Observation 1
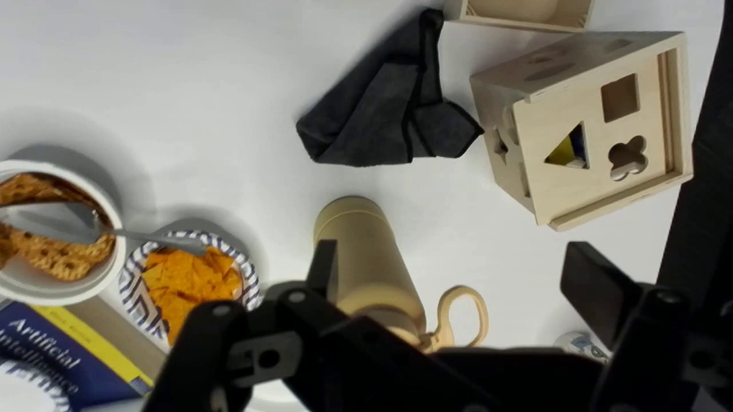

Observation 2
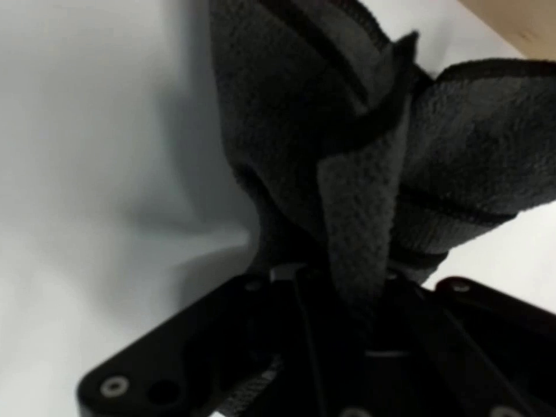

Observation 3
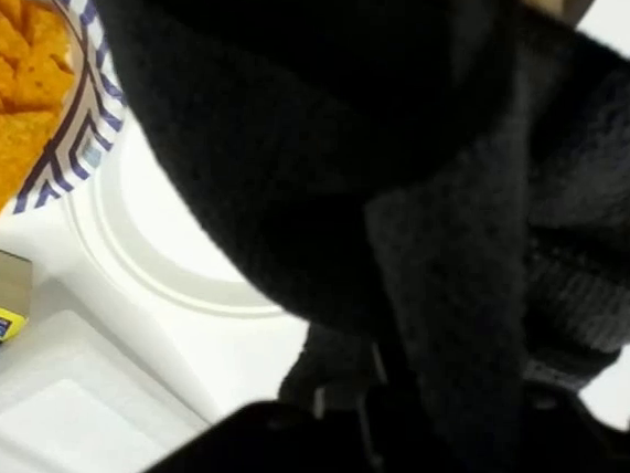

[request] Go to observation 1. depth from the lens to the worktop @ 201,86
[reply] Looking through the camera, the worktop @ 201,86 is about 43.8 centimetres away.
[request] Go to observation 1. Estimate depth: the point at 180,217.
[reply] Along the camera's viewing axis, the point at 180,217 is 49.0 centimetres out.
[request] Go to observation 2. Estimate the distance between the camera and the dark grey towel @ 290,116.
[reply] The dark grey towel @ 290,116 appears at a camera distance of 14.1 centimetres.
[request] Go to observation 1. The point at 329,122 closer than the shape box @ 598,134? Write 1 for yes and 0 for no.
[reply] 0
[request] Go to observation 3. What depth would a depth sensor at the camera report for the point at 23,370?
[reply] The point at 23,370 lies at roughly 44.0 centimetres from the camera.
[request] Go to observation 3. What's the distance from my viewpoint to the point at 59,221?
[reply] The distance between the lens and the point at 59,221 is 46.0 centimetres.
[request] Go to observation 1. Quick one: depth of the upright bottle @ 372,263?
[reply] The upright bottle @ 372,263 sits 35.7 centimetres from the camera.
